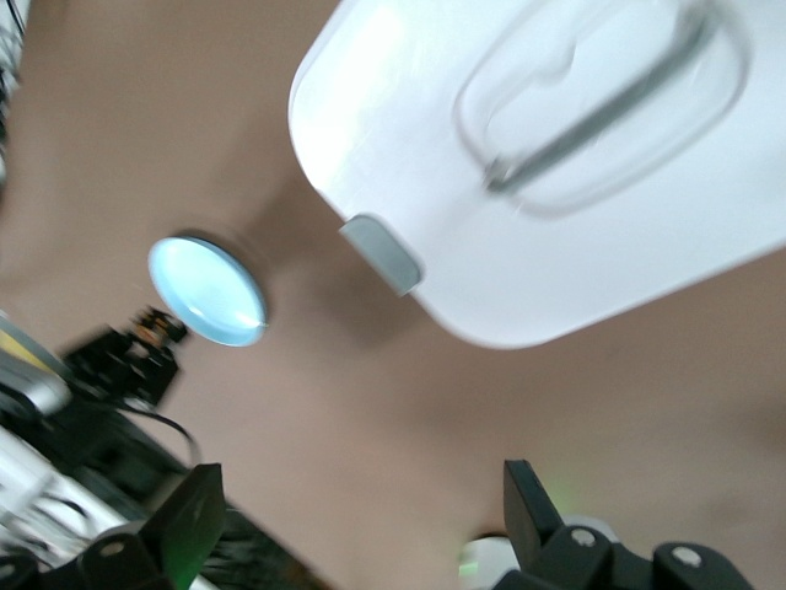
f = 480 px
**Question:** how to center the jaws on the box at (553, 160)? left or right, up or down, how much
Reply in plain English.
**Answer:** Roughly 9.6 centimetres to the right and 12.1 centimetres up.

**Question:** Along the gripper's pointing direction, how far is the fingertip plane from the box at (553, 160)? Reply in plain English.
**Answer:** 10.3 centimetres in the pointing direction.

